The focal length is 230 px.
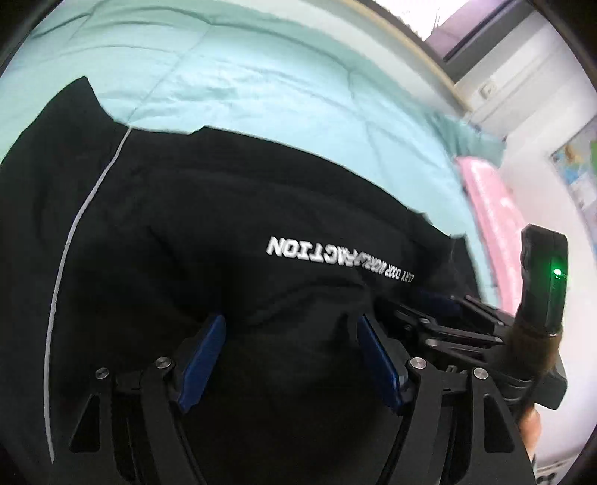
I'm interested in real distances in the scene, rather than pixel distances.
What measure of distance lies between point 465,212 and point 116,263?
643 mm

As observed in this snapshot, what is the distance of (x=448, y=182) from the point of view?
462 mm

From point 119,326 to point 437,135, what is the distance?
0.839 metres

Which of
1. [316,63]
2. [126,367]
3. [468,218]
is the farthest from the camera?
[468,218]

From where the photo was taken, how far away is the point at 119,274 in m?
0.103

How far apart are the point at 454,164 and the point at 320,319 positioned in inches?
28.37

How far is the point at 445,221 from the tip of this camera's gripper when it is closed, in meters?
0.383

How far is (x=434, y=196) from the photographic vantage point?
38.1 centimetres

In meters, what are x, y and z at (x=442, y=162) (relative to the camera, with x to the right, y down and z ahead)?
(0.403, -0.253, 0.496)

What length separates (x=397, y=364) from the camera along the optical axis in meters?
0.070

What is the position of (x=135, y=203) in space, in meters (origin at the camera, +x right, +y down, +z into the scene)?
(-0.098, -0.032, 0.115)

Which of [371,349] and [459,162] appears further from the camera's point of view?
[459,162]

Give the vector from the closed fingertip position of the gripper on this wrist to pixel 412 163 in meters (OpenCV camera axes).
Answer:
(0.231, -0.215, 0.253)

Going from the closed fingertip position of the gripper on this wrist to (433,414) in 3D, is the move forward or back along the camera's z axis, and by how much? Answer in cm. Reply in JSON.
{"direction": "back", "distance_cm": 8.6}

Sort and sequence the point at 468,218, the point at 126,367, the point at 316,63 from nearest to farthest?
the point at 126,367, the point at 316,63, the point at 468,218

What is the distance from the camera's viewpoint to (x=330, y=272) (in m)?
0.138

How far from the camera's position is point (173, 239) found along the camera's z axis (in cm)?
11.6

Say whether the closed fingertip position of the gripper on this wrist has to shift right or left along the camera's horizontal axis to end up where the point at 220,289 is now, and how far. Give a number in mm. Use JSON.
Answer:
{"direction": "left", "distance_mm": 41}

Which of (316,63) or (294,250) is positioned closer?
(294,250)

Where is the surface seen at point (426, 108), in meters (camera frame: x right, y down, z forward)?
(0.447, -0.501, 0.568)

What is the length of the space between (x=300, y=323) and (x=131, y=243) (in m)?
0.109

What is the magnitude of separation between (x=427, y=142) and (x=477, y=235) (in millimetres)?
279

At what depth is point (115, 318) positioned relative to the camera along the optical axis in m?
0.097

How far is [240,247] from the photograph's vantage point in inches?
4.76

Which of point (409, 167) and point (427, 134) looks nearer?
point (409, 167)

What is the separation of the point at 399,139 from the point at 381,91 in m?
0.200

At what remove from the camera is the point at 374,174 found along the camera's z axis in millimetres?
292
